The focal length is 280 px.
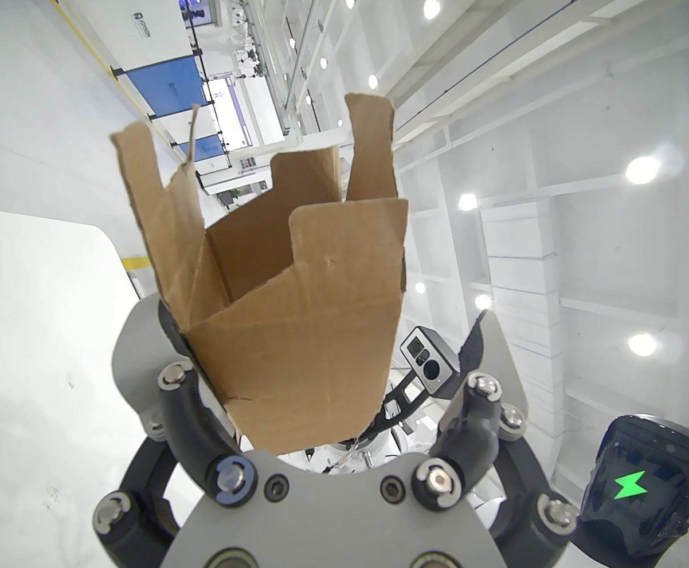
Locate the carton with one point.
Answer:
(320, 265)

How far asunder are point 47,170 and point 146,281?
40.94 inches

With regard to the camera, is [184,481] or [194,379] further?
[184,481]

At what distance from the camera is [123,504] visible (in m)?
0.058

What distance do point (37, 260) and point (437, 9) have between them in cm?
537.1

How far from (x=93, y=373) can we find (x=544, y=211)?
504.6cm

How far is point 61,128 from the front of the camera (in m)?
1.657

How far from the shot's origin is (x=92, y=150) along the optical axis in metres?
2.014

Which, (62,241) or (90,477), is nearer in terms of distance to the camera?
(90,477)

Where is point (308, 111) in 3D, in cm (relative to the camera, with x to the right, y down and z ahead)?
(-91.8, -435.8, 698.0)

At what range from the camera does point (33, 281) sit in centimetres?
31.3

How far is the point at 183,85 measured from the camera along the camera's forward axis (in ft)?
12.242

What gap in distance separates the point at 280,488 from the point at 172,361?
4.9 cm

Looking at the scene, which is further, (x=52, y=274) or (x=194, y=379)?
(x=52, y=274)

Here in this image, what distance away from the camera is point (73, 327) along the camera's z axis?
0.357m

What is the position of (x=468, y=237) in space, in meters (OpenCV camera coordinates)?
(2.378, -0.883, 5.366)

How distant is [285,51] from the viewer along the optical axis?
230.24 inches

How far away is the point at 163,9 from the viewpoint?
8.661 ft
